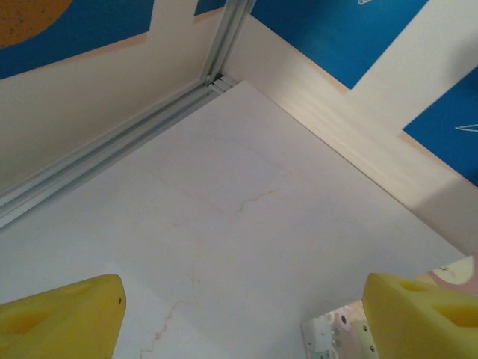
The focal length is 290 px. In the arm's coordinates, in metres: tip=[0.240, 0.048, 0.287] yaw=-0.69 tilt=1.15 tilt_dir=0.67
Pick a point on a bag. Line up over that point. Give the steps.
Bag: pixel (336, 334)
Where the gripper would land: below the picture
Offset right in the picture ≈ 0.224 m
Offset up in the picture ≈ 0.037 m
Picture right, in the arm's axes = (cos(yaw), sin(yaw)) = (cos(-0.69), sin(-0.69)) = (0.771, -0.637)
Picture up, in the arm's axes = (-sin(yaw), cos(yaw)) = (0.637, 0.771)
Move = offset right * picture right + offset up * picture up = 0.224 * (0.771, -0.637) + 0.037 * (0.637, 0.771) = (0.196, -0.114) m
Goal = tip + move = (0.240, 0.048) + (0.196, -0.114) = (0.436, -0.066) m
Length of the move = sqrt(0.196^2 + (-0.114)^2) = 0.227 m
Lined up to begin with (within 0.02 m)? 0.227 >= 0.02, so no
